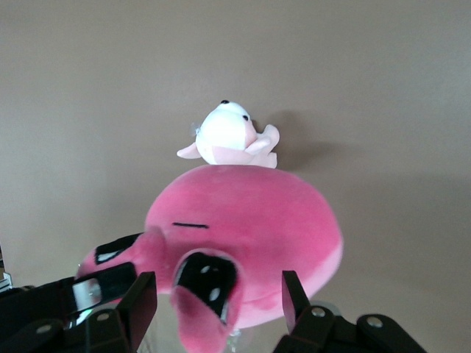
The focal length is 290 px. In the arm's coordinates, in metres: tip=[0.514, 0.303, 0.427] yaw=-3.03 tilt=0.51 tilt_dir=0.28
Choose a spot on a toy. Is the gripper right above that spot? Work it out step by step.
Toy: pixel (250, 220)
Where the gripper would land: (218, 281)
Gap right in the image ≈ 0.014 m
Gap up in the image ≈ 0.034 m
Image right, in the arm's axes = (cos(yaw), sin(yaw)) = (cos(-3.03), sin(-3.03)) = (-0.994, -0.111)
Image up, in the arm's axes = (-sin(yaw), cos(yaw)) = (0.111, -0.994)
Move = gap right × image right + gap up × image up = 0.014 × (-0.994, -0.111) + 0.034 × (0.111, -0.994) = (-0.010, -0.035) m
Target = tip + move = (0.514, 0.303) + (-0.010, -0.035) = (0.504, 0.268) m
Distance to move = √((-0.010)² + (-0.035)²) = 0.036 m
Lined up (within 0.02 m)? 0.036 ≥ 0.02, so no
